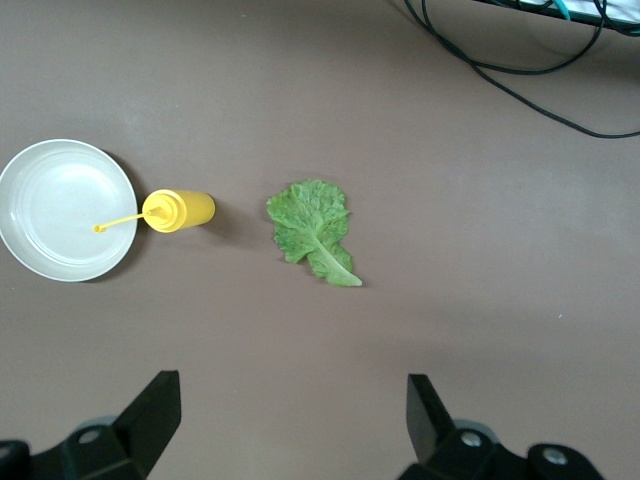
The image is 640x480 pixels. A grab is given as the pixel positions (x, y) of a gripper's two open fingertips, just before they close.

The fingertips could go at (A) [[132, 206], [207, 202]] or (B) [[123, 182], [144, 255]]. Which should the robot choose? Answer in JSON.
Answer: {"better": "A", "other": "misses"}

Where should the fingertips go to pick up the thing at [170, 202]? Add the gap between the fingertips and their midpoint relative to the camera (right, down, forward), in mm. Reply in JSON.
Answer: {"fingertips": [[167, 181], [173, 239]], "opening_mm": 66, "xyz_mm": [-172, -35, 437]}

